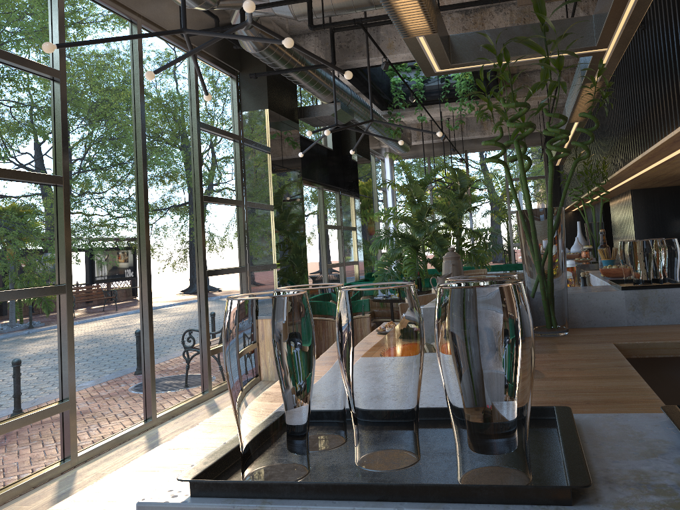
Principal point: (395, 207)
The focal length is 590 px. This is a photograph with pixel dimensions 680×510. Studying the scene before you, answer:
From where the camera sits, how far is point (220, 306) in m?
6.69

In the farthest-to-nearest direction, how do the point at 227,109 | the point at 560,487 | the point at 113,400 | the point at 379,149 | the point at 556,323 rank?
the point at 379,149 → the point at 227,109 → the point at 113,400 → the point at 556,323 → the point at 560,487

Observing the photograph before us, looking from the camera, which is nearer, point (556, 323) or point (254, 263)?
point (556, 323)

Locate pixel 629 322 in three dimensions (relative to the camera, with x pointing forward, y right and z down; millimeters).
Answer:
(2516, 998, 489)

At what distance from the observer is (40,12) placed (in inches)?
175

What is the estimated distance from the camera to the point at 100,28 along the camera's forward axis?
5.08m

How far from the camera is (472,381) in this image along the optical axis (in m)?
0.58

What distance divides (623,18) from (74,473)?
15.0 ft

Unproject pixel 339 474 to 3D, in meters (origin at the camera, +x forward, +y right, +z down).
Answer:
(0.66, -0.06, 0.30)

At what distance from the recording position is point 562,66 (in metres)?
2.30

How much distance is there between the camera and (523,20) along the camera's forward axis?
293 inches

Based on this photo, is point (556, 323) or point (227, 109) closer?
point (556, 323)

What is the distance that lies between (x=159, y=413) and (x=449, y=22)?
18.4 ft

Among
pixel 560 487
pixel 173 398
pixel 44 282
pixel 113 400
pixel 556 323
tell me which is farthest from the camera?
pixel 173 398

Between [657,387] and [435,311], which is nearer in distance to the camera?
[435,311]

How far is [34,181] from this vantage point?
4.18 m

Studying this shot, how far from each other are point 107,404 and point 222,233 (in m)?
2.45

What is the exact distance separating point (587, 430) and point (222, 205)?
6.56m

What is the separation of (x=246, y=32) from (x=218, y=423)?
16.0ft

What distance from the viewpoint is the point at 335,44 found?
26.2 feet

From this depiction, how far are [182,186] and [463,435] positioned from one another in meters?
6.00

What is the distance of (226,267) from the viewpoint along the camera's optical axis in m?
6.89

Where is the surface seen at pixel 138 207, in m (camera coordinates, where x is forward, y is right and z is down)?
(5.39, -2.36, 0.00)
